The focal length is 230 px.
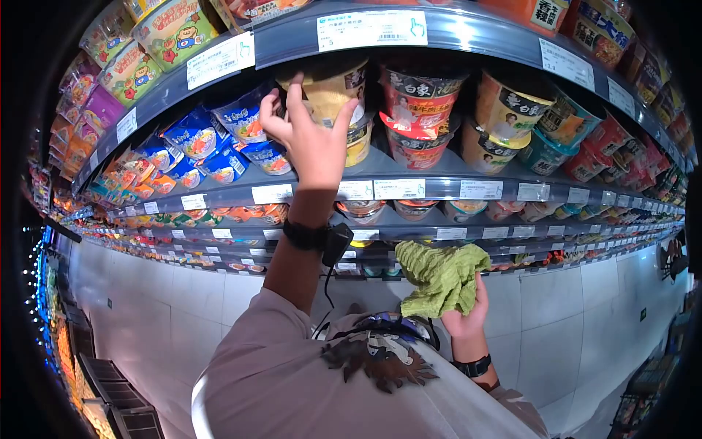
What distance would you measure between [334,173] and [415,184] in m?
0.174

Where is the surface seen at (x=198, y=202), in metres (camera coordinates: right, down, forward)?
(-0.416, -0.053, 0.461)

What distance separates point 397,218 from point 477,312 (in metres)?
0.384

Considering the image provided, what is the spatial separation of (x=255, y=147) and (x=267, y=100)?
0.421ft

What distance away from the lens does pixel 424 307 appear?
1.096ft

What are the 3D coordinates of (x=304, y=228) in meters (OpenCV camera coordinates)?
(-0.081, 0.009, 0.312)

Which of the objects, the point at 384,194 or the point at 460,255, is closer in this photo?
the point at 460,255

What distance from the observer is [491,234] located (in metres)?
0.632

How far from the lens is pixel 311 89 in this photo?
237 mm

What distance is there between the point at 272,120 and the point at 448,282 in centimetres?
35.2

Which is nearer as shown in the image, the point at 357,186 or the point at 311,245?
the point at 311,245

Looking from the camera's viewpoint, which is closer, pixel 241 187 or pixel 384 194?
pixel 384 194

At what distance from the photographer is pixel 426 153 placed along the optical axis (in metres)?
0.349

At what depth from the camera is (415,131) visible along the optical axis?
31.2cm

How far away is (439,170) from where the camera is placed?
1.307ft

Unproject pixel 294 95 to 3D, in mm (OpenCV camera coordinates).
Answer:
(-75, -144, 216)

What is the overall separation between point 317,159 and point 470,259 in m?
0.289

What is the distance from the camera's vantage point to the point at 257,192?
0.436m

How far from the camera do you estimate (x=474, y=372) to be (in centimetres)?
31.7

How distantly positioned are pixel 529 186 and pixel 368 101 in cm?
36.8

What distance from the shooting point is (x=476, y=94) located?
0.277 meters
